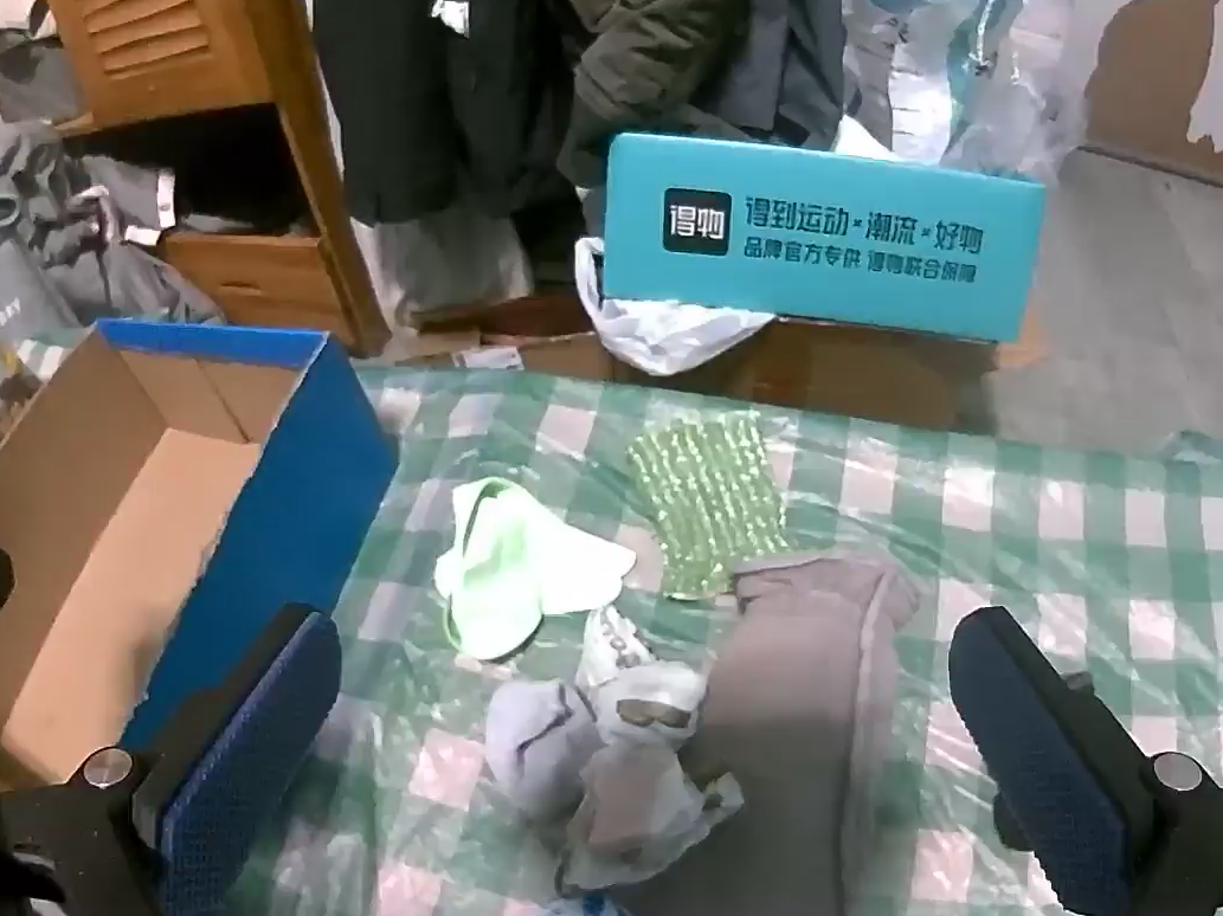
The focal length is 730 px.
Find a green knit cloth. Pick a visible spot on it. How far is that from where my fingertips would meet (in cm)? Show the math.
Where the fingertips would meet: at (653, 610), depth ≈ 12.9 cm
Green knit cloth: at (708, 491), depth ≈ 39.4 cm
Forward = object depth − fingertip depth = 39.4 − 12.9 = 26.5 cm
Right of the fingertips ≈ 3.2 cm
Down from the fingertips ≈ 0.8 cm
Straight-line distance = √(forward² + right² + down²) = √(26.5² + 3.2² + 0.8²) = 26.7 cm
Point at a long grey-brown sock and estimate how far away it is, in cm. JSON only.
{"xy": [797, 781], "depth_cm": 27.5}
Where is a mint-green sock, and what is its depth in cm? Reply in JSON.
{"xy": [519, 562], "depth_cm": 35.7}
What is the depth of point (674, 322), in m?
0.58
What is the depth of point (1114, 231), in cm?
117.9
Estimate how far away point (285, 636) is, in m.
0.09
